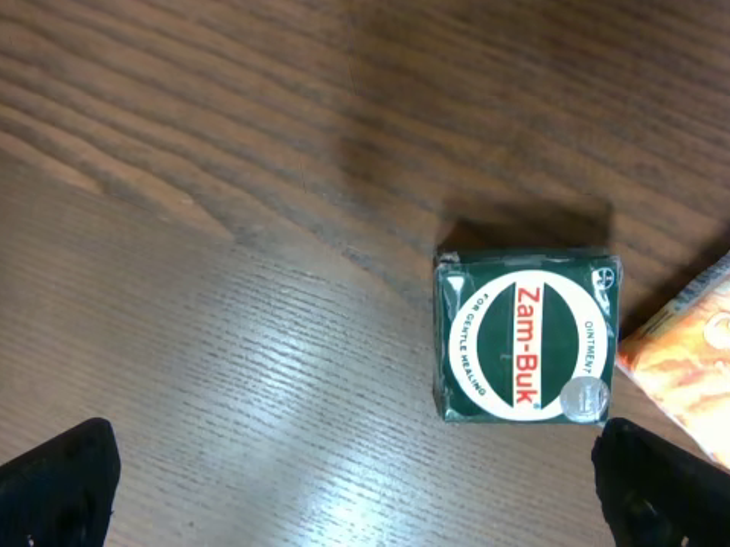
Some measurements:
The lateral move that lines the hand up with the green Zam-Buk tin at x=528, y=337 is six centimetres right.
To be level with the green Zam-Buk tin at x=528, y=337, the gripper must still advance eight centimetres.
